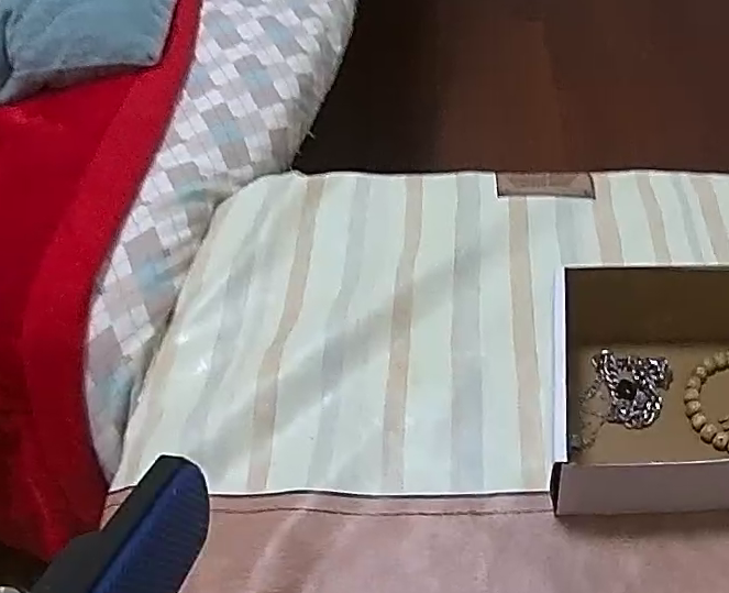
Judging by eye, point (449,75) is 1418 mm from the camera.
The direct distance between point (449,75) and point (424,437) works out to 1183 mm.
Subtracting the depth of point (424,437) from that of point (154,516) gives -293 mm.
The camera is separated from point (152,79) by 631 mm.
